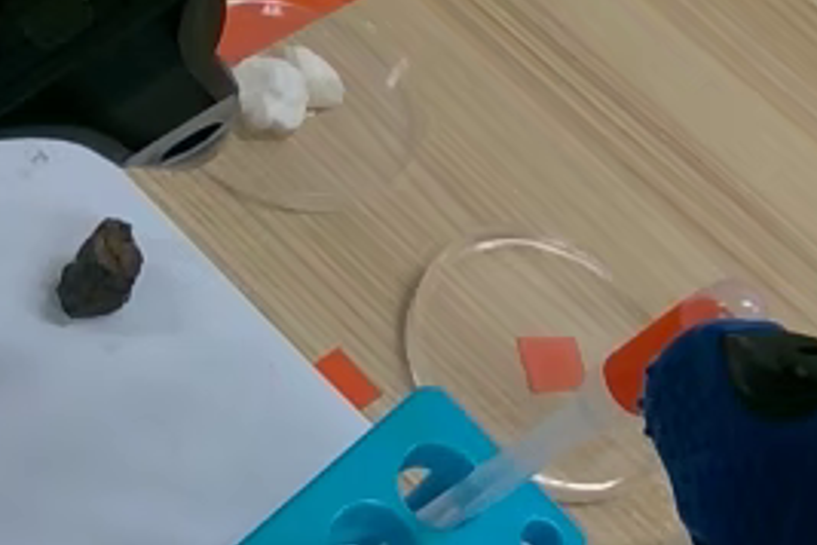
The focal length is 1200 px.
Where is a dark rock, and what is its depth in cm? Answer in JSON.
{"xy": [102, 274], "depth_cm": 31.6}
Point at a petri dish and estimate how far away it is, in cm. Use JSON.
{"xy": [347, 154], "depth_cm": 39.0}
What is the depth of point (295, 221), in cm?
36.8
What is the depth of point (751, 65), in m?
0.480
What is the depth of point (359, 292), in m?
0.362
